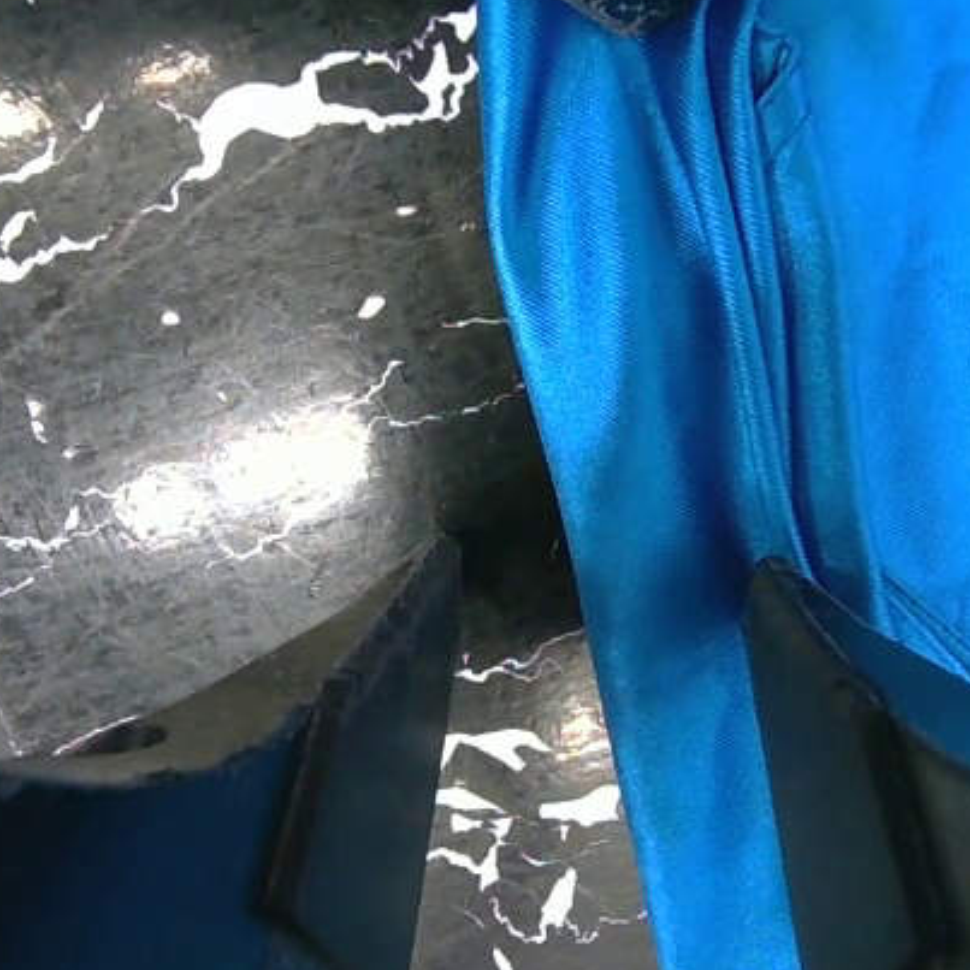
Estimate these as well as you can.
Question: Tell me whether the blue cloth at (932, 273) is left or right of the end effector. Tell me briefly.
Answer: Right, judging by the image.

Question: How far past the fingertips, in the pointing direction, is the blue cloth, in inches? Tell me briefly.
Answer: 1.2 inches forward.

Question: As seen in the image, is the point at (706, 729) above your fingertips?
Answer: No.

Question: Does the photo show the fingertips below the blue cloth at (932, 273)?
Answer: Yes.

